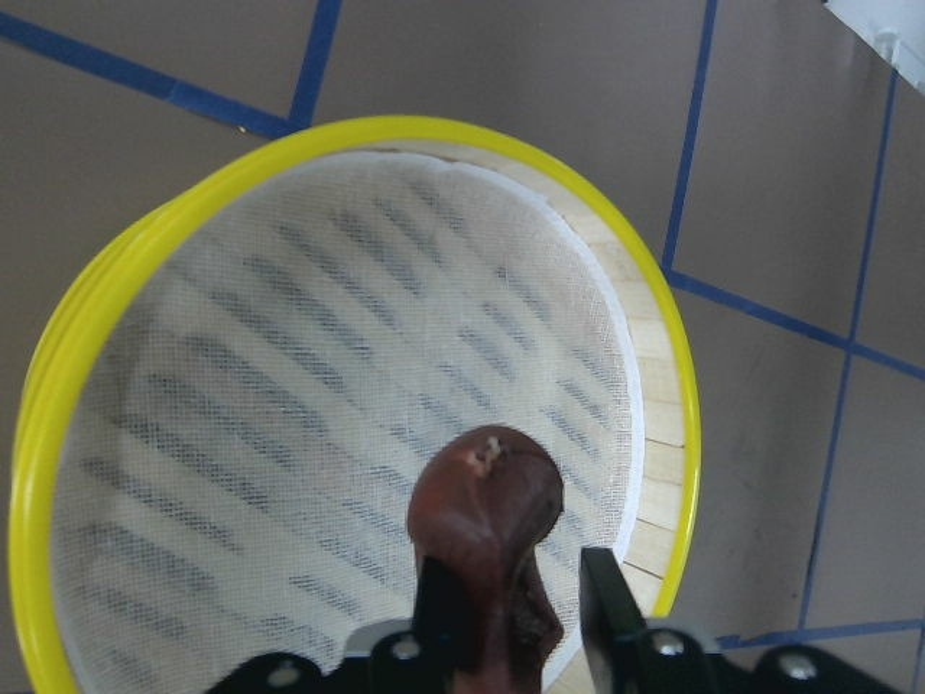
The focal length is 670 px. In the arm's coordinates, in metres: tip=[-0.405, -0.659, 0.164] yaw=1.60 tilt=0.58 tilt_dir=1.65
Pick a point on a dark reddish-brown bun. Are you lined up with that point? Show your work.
Dark reddish-brown bun: pixel (484, 528)
Where the gripper would land: (518, 589)
Offset right in the image ≈ -0.017 m
Offset up in the image ≈ 0.023 m
Image right, in the arm's axes = (cos(yaw), sin(yaw)) = (cos(1.60), sin(1.60)) = (-0.029, 1.000)
Image up, in the arm's axes = (-sin(yaw), cos(yaw)) = (-1.000, -0.029)
Move = offset right × image right + offset up × image up = -0.017 × (-0.029, 1.000) + 0.023 × (-1.000, -0.029) = (-0.023, -0.018) m
Target = tip + move = (-0.405, -0.659) + (-0.023, -0.018) = (-0.428, -0.677) m
Distance to move = √((-0.023)² + (-0.018)²) = 0.029 m
Lined up (within 0.02 m)? 0.029 ≥ 0.02, so no
